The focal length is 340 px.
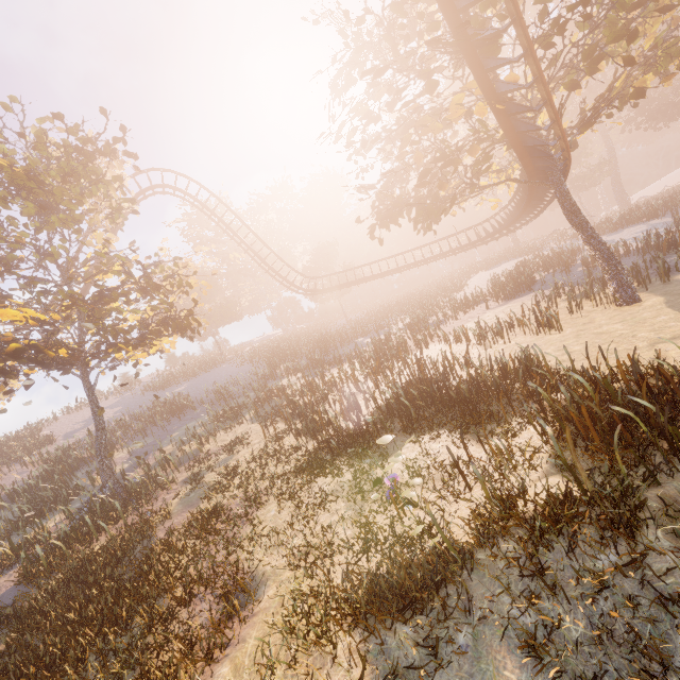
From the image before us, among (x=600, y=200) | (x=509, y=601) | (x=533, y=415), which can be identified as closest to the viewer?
(x=509, y=601)

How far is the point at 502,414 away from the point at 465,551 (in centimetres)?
550

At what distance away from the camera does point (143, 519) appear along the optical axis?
1171 centimetres

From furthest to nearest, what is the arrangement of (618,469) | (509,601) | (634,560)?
(618,469), (509,601), (634,560)

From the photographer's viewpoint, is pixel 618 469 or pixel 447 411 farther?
pixel 447 411

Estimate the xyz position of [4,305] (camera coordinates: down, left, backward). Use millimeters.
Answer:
(-1190, 11554, -11719)

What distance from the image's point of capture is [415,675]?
4.38 metres

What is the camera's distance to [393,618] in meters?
4.84

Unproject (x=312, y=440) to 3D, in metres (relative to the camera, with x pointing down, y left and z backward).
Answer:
(4.02, 1.08, -13.60)

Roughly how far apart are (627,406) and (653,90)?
54722 millimetres

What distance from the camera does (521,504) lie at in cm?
585

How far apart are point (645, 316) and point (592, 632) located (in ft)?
41.0

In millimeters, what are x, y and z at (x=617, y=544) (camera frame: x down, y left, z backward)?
(2597, -3527, -4316)

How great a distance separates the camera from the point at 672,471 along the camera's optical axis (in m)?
5.21

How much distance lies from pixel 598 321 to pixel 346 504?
12.3m

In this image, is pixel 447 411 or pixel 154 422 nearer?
pixel 447 411

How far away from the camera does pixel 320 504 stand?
931 centimetres

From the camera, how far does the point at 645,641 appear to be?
145 inches

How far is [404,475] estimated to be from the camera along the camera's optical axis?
30.8ft

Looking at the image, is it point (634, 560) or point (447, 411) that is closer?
point (634, 560)

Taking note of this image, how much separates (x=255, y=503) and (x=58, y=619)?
17.2 ft

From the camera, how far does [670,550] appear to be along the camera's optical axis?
12.2ft

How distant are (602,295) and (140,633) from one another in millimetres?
20790
